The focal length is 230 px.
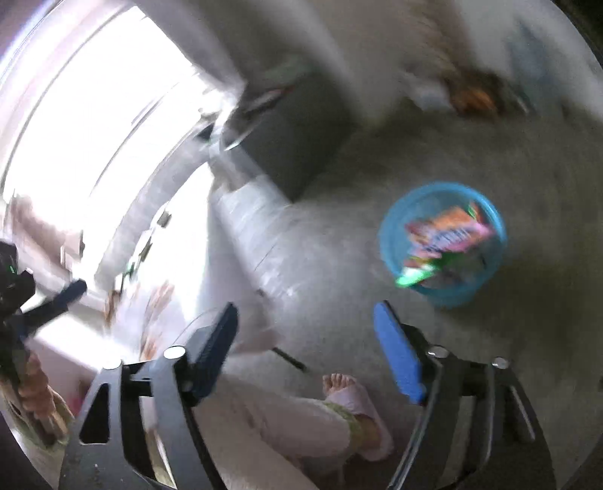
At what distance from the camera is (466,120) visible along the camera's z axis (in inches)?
28.79

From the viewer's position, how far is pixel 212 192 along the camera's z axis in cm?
46.7

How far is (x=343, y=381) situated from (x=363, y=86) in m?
1.203

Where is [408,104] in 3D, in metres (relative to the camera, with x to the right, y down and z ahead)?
(0.558, -0.790, 1.022)

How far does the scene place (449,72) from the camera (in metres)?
0.764

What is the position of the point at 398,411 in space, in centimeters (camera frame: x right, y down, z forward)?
(20.8, 37.8, 40.2)

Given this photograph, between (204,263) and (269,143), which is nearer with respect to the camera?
(204,263)

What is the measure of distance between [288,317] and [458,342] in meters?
0.510

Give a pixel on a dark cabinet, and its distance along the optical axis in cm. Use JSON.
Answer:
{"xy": [294, 132], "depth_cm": 92.6}

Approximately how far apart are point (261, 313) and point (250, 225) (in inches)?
38.21

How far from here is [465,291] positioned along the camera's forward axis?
365 mm

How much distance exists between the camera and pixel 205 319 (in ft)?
0.674

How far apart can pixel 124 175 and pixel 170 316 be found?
2.126 metres

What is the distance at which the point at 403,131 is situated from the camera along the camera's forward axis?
3.005ft

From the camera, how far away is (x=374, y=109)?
39.62 inches

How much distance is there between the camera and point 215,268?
0.268 meters

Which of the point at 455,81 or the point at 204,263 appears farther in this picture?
the point at 455,81

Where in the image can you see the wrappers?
(444, 234)

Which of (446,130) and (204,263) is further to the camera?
(446,130)
